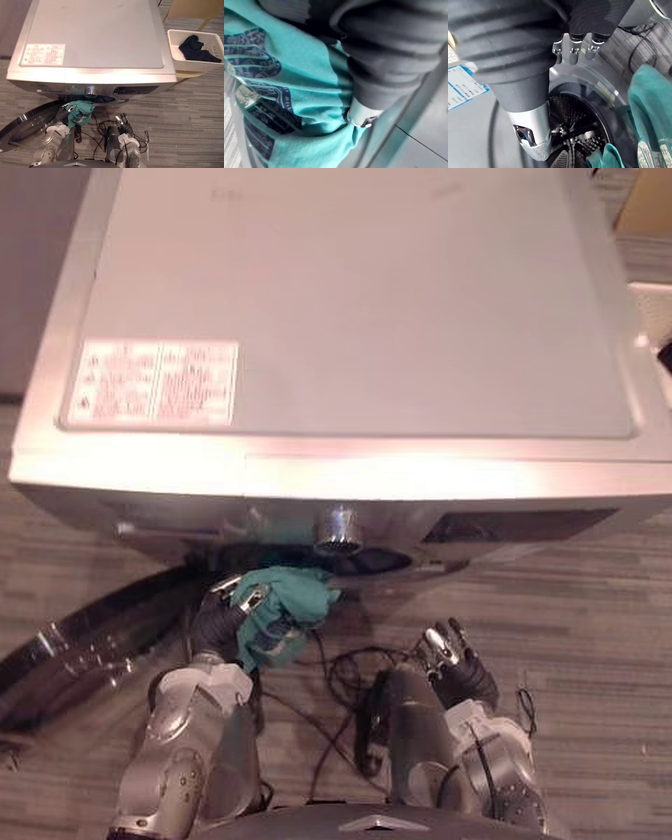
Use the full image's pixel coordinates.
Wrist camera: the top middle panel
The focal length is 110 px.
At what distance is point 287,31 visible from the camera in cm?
6.6

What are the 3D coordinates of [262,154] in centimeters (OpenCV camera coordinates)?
(-6.9, 6.1, 9.4)

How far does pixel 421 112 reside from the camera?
4.91 inches

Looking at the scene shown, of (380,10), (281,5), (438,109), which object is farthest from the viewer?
(438,109)

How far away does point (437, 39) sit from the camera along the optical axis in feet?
0.277

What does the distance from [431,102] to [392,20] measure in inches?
4.03

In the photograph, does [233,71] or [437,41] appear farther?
[233,71]

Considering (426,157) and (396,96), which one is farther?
(426,157)

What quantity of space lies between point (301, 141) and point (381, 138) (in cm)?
10.7

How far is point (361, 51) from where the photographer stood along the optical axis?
0.074 meters

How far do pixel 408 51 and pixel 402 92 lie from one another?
0.111 ft

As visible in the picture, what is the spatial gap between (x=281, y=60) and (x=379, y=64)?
7.1cm

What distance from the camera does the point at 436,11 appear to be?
0.061 meters

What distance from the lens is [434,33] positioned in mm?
83

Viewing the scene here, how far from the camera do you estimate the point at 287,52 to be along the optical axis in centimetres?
7.3

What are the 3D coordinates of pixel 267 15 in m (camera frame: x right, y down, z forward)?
(-0.043, -0.043, 0.063)

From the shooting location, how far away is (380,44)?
0.083 meters
